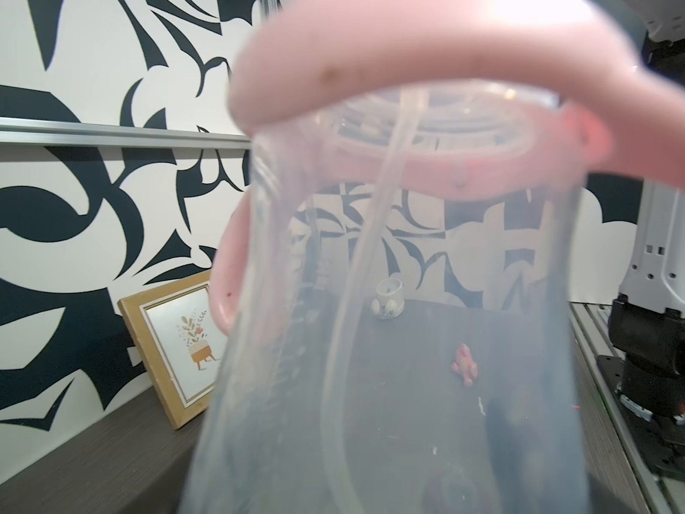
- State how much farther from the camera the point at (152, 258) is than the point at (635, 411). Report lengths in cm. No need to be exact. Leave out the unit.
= 25
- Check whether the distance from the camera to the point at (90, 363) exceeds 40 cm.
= Yes
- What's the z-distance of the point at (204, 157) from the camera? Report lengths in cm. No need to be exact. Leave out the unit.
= 67
